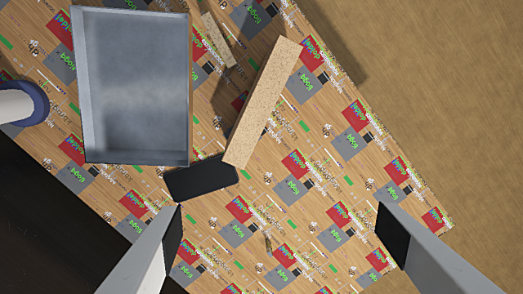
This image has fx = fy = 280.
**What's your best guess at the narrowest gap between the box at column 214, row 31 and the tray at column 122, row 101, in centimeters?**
2

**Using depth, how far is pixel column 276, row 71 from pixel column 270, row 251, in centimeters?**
39

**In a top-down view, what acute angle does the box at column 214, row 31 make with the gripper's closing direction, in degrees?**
61

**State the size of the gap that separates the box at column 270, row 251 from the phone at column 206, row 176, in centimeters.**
16

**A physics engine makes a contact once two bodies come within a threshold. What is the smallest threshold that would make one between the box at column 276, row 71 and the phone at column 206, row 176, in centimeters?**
2

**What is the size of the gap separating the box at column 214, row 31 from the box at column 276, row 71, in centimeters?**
4

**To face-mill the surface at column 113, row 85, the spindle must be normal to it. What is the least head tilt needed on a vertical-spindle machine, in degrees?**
0

